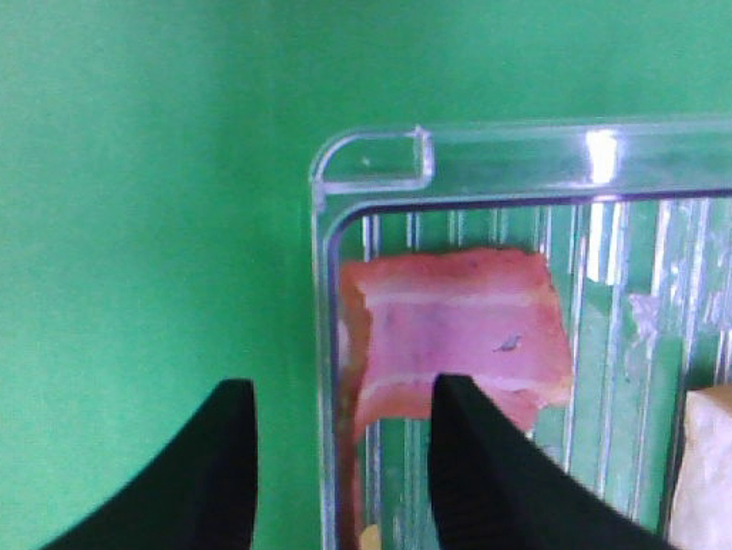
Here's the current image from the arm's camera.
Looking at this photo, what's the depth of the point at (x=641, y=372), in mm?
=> About 200 mm from the camera.
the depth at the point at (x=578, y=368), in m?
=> That's 0.197 m.
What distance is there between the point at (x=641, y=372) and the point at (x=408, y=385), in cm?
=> Estimated: 6.6 cm.
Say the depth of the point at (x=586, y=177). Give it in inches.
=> 7.1 in from the camera.
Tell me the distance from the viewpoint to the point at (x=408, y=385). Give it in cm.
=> That's 18.7 cm.
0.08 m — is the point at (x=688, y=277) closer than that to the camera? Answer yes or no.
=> no
